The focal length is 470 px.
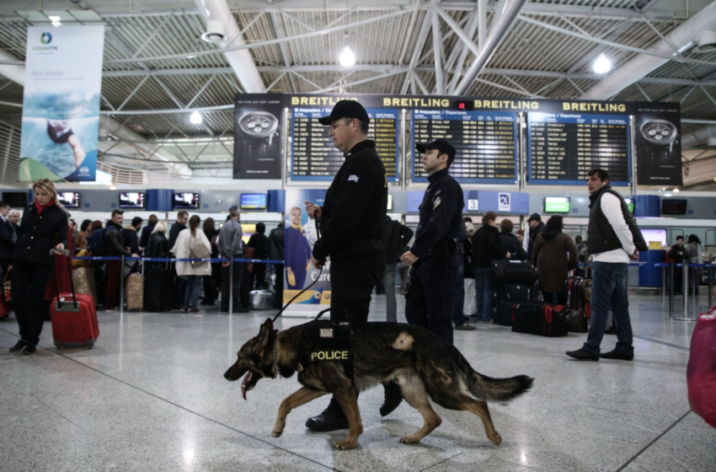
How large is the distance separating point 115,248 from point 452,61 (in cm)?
987

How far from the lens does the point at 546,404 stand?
3076 millimetres

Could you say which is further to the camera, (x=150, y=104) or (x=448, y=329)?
(x=150, y=104)

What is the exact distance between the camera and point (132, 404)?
304 centimetres

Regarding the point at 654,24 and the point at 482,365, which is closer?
the point at 482,365

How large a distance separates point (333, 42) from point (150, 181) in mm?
17140

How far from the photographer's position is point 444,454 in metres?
2.25

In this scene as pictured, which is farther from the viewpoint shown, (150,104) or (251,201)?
(150,104)

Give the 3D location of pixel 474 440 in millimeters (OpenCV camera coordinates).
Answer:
(604, 1057, 2453)

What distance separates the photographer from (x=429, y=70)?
571 inches

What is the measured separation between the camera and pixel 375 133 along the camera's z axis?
8719 mm

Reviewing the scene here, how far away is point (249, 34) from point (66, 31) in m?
5.18

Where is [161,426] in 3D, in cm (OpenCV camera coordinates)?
(-109, 105, 262)

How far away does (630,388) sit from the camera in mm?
3500

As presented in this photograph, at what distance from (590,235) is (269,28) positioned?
1013 cm

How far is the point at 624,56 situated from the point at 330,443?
48.1 ft

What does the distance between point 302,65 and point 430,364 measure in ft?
43.8

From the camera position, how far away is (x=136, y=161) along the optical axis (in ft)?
80.1

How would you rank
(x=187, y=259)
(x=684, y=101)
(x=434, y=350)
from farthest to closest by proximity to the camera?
1. (x=684, y=101)
2. (x=187, y=259)
3. (x=434, y=350)

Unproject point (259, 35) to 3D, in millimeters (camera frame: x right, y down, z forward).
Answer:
(-2565, -5184, 12281)

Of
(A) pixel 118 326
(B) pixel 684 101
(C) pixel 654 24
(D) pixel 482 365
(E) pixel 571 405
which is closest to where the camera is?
(E) pixel 571 405

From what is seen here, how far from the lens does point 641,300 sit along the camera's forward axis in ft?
42.4

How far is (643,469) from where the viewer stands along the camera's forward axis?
205cm
